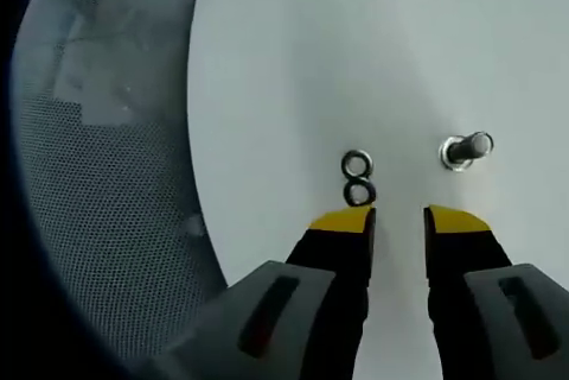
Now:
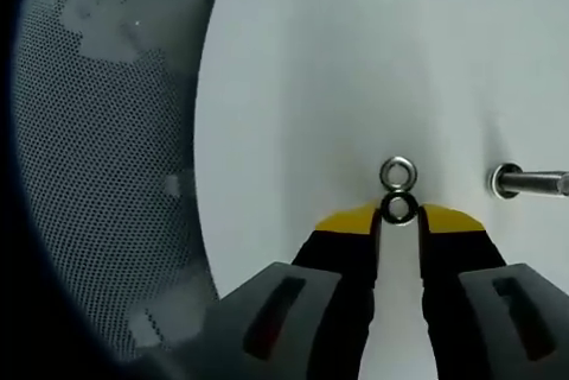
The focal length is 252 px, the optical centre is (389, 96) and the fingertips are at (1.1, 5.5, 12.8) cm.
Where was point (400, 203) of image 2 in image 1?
[360, 189]
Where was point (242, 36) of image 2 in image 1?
[216, 75]
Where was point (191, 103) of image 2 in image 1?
[187, 145]
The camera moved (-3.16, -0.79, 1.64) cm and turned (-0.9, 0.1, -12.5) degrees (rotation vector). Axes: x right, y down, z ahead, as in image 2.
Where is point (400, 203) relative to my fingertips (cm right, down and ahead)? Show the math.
Match in image 1: (360, 189)
Lens distortion: small
With the camera's turn undone = (360, 189) rotated by (0.9, -0.1, 12.5) degrees = (341, 176)
Disparity in x = 341 − 400 = -59 px
Pixels from centre = 341 − 389 = -48 px
Depth = (focal length × move right − pixels from centre × move ahead) ÷ disparity = (252 × (-3.16) − (-48) × 1.64) ÷ (-59) = (-796.32 − (-78.72)) ÷ (-59) = -717.6 ÷ (-59) = 12.2 cm
Right of the camera ≈ 0.6 cm
Down from the camera ≈ 5.5 cm
Offset = (right, down, depth) − fingertips = (0.6, 5.5, 12.2) − (1.1, 5.5, 12.8) = (-0.5, 0.0, -0.6) cm
Between the fingers? yes
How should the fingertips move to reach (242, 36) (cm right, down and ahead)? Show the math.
Match in image 1: (216, 75)
Lens distortion: too large to triangulate
Depth by eye ≈ 15.5 cm
Right of the camera ≈ -10.6 cm
Down from the camera ≈ -4.3 cm
Offset = (right, down, depth) − fingertips = (-10.6, -4.3, 15.5) − (1.1, 5.5, 12.8) = (-11.7, -9.8, 2.7) cm
Between the fingers? no
